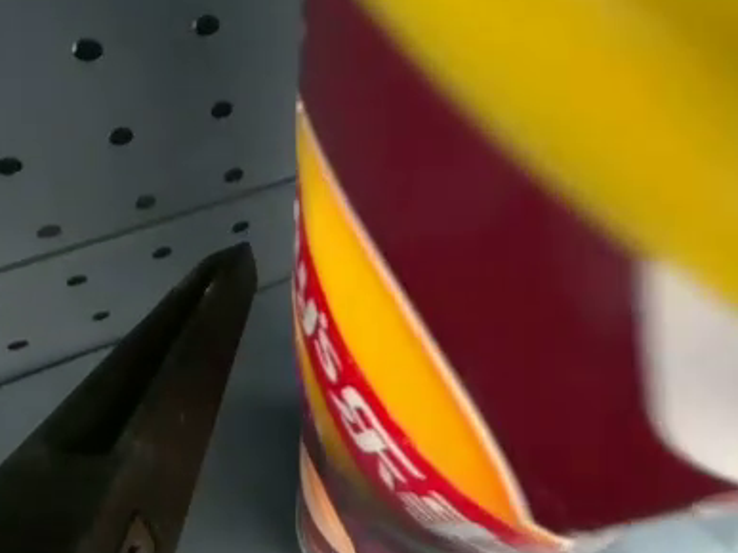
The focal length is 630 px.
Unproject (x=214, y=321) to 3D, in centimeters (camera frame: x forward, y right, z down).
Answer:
(11.0, -2.6, 0.8)

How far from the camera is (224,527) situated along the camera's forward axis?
201 millimetres

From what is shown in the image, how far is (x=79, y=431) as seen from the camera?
0.09 metres

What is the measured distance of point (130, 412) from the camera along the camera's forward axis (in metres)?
0.09

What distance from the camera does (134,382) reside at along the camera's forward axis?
0.306 feet

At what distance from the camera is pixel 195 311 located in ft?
0.34

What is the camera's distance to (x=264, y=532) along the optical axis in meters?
0.20

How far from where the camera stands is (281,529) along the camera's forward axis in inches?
7.94

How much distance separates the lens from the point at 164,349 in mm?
98

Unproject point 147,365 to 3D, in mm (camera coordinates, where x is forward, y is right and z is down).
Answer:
(96, -32, 13)

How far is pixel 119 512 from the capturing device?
80 millimetres
